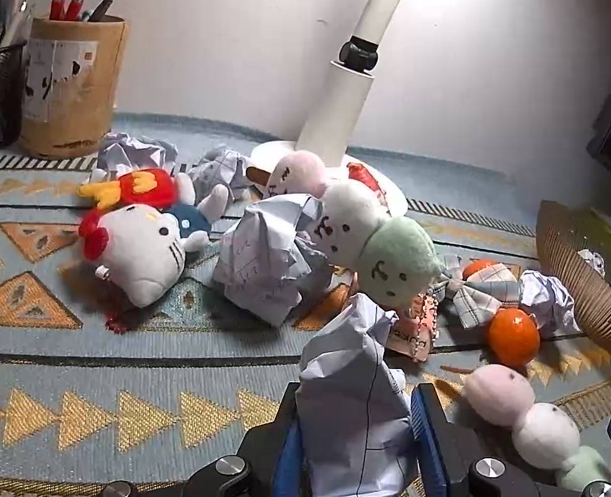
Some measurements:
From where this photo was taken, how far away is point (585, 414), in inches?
8.2 in.
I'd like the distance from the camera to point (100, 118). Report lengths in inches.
11.6 in.
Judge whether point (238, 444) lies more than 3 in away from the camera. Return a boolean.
True
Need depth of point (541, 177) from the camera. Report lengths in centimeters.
56.4 cm.
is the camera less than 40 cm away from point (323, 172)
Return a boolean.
True
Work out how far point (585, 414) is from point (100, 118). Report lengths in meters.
0.466 m.
